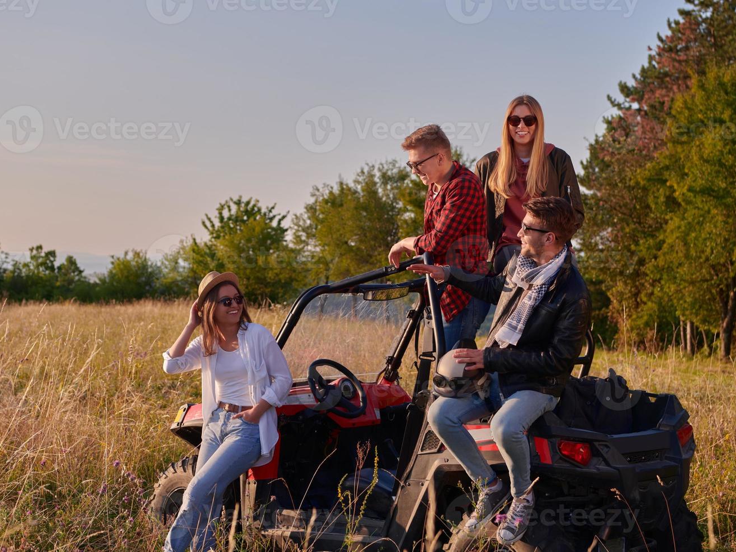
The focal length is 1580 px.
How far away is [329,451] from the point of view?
9717 mm

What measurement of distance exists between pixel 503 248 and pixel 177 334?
16.4 metres

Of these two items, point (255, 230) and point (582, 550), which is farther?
point (255, 230)

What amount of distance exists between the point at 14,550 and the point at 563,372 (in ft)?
10.2

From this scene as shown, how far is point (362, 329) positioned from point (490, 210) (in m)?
1.09

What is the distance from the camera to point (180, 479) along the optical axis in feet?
30.3

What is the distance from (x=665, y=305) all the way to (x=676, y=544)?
53.1 m

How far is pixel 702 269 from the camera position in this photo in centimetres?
5282

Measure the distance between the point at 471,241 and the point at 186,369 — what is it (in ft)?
5.90

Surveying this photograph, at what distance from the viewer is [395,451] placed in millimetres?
10040

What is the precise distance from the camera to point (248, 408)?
28.5 feet

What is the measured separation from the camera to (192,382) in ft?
60.8

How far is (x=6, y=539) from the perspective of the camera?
28.8 feet

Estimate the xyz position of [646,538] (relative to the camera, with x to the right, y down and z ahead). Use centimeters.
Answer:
(128, 121, 732)

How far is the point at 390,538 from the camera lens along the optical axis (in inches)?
304

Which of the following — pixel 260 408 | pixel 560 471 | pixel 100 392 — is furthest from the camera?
pixel 100 392

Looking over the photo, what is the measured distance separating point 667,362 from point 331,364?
10910 mm

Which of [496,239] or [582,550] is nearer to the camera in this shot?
[582,550]

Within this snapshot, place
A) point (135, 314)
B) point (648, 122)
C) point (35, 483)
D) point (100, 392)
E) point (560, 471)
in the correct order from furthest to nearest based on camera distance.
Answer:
point (648, 122)
point (135, 314)
point (100, 392)
point (35, 483)
point (560, 471)

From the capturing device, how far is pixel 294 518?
862 centimetres

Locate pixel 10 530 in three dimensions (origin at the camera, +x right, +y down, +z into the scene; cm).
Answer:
(-180, 128, 795)

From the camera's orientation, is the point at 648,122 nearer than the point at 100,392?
No

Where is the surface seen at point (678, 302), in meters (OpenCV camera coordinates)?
(10.70, 0.90, 54.66)
